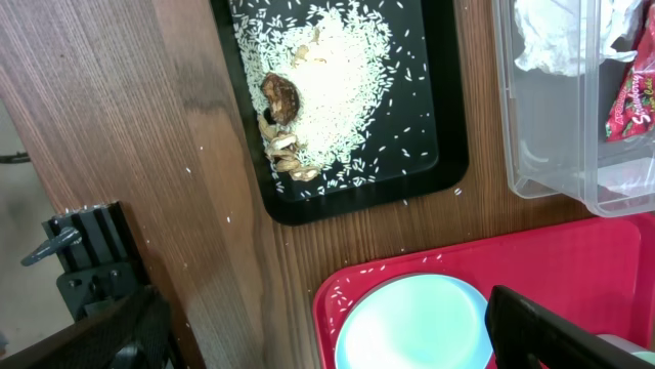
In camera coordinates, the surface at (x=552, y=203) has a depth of thirty-eight centimetres.
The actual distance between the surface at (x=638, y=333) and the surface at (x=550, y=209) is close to twenty-three centimetres.
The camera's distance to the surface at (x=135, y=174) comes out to thirty-one centimetres.
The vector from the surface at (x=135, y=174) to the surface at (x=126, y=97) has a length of seven centimetres.
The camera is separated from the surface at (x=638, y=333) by forty-three centimetres.
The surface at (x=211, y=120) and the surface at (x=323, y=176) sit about twelve centimetres from each other.
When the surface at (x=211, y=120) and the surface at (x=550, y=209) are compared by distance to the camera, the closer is the surface at (x=211, y=120).
